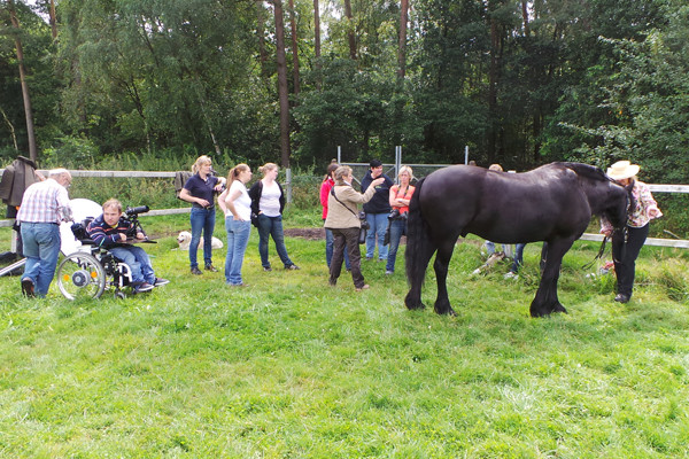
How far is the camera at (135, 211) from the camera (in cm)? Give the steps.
Edge pixels: (124, 212), (149, 209)
Actual span ≈ 30.3 cm
Apparent span = √((149 - 124)² + (212 - 209)²) = 25 px
Focal length ≈ 430 px
Depth = focal length · actual span / apparent span = 430 · 30.3 / 25 = 521.2 cm
